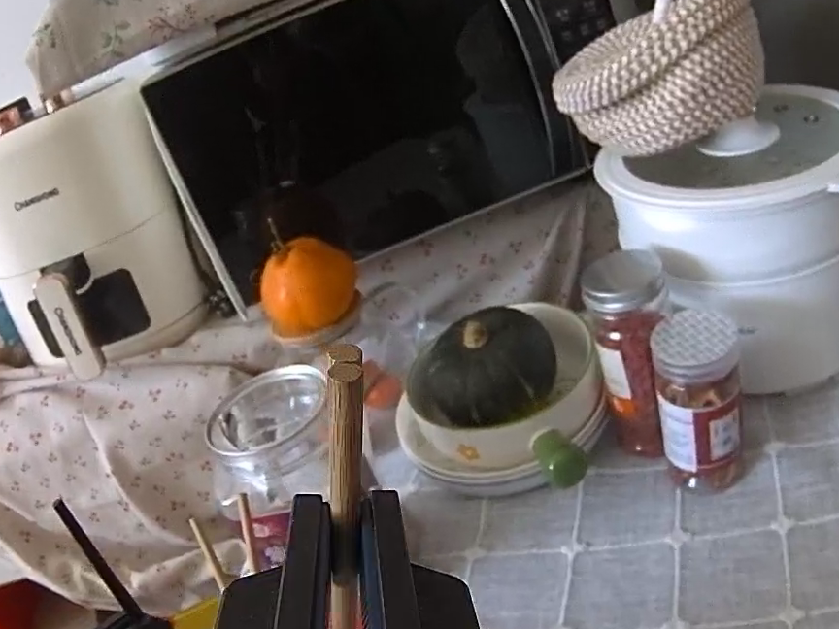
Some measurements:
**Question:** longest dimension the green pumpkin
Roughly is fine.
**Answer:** I make the green pumpkin about 5 in.

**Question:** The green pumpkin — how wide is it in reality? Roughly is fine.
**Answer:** 3 in

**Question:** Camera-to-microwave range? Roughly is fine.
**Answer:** Roughly 26 in.

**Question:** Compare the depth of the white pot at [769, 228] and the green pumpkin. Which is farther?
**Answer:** The green pumpkin is the farther one.

